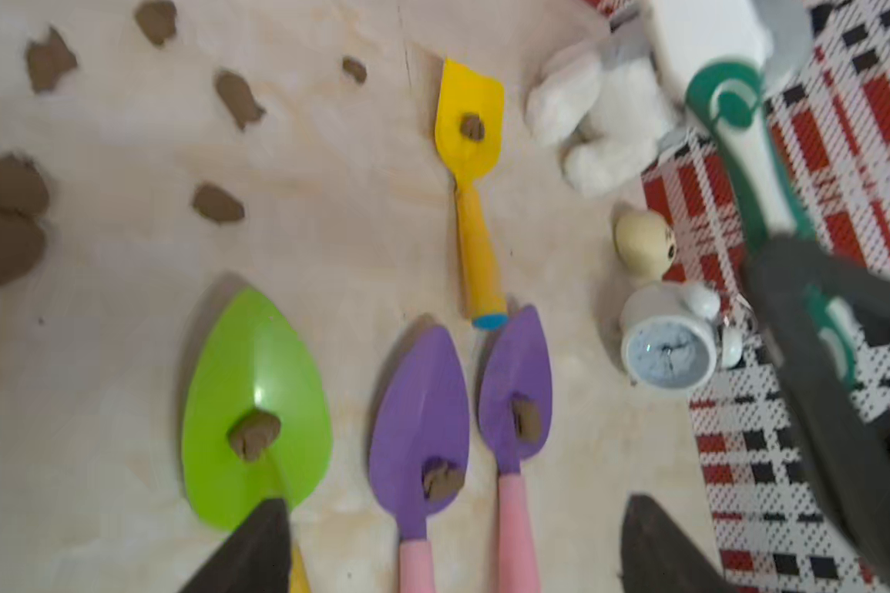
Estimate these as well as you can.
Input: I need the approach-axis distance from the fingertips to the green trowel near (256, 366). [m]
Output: Estimated 0.140 m.
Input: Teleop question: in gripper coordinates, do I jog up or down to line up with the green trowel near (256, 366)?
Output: Shift down.
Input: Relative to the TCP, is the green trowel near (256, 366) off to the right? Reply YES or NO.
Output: NO.
